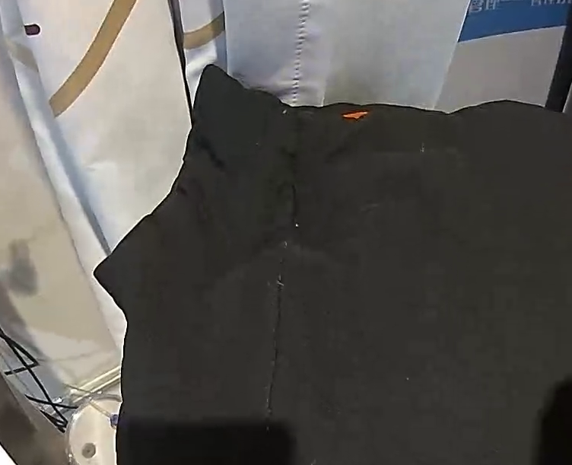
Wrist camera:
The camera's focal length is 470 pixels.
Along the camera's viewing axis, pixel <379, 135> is 13.6 in out.
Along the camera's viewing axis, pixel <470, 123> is 13.7 in out.
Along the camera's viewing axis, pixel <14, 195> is 24.5 in out.
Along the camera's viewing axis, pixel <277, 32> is 18.2 in out.
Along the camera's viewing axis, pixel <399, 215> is 11.7 in out.
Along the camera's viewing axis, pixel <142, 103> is 13.7 in out.
